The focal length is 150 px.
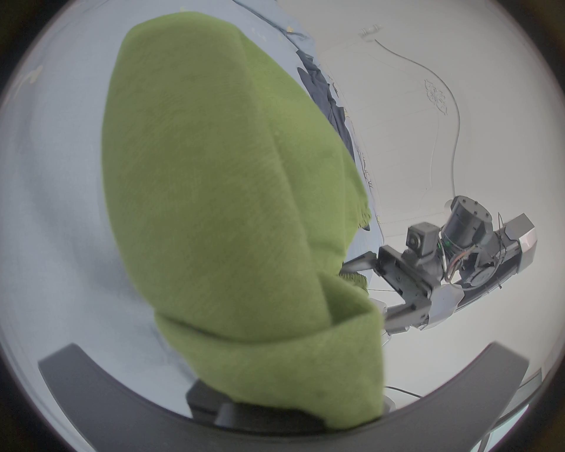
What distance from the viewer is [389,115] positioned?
1.934 ft

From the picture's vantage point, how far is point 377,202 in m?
0.738

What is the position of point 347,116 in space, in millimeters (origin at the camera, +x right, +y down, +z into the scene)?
(390, -646, 738)

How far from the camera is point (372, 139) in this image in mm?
683

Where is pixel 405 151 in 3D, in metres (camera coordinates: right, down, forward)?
(0.632, -0.382, 0.591)

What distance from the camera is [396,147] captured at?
2.023 feet

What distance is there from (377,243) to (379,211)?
20.2cm

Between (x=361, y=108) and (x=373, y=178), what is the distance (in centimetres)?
42.7

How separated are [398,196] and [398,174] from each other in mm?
115

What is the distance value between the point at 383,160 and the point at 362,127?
226 mm

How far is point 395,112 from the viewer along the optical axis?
56.8 centimetres

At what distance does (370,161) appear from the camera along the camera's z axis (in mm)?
718

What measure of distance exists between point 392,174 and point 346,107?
1.609 feet

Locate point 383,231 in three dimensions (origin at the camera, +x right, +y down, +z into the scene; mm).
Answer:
(562, 29, 746)

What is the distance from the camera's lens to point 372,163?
28.22 inches

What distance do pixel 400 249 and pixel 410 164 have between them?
45.1cm

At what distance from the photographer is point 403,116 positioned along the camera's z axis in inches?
21.49

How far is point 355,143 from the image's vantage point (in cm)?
73.9
